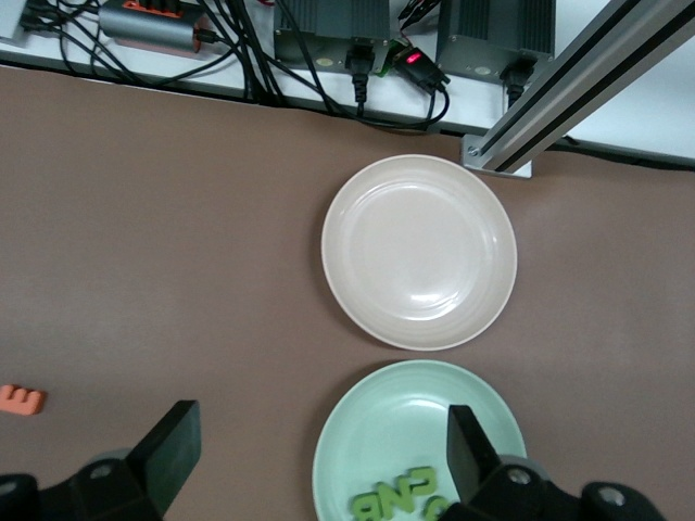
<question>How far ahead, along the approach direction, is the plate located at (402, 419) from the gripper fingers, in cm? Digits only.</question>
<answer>22.8</answer>
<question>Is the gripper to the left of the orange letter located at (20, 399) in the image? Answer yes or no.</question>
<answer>No.</answer>
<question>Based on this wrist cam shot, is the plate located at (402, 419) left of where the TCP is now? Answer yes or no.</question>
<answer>No.</answer>
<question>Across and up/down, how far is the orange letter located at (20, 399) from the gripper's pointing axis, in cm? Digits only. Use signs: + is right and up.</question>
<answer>-27.4, -7.0</answer>
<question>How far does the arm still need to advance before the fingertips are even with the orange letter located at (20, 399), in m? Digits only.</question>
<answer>0.188</answer>
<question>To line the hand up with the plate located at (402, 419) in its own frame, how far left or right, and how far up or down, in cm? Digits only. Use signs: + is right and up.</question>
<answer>5.9, -10.5</answer>
